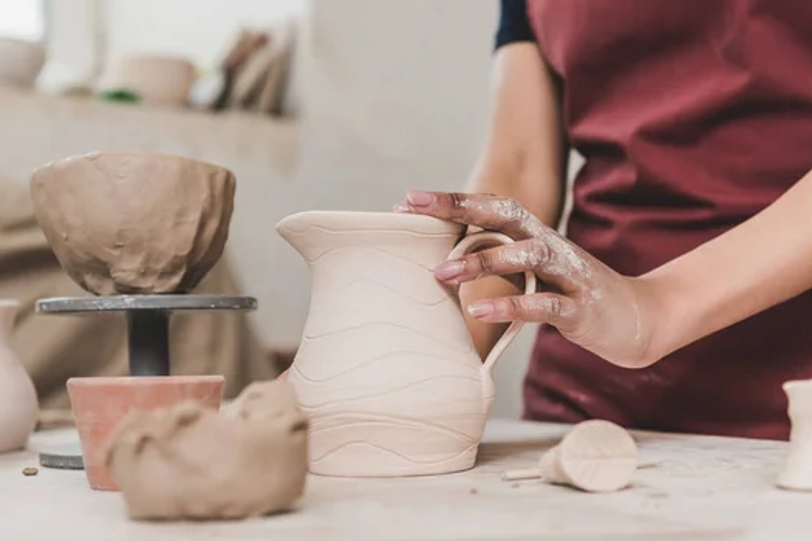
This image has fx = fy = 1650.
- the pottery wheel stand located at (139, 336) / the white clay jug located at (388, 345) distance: 21cm
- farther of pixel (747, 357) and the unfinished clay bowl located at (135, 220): pixel (747, 357)
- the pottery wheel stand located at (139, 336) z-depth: 115cm
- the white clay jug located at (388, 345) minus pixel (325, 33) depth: -200cm
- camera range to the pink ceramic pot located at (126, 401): 97cm
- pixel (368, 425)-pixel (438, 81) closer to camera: pixel (368, 425)
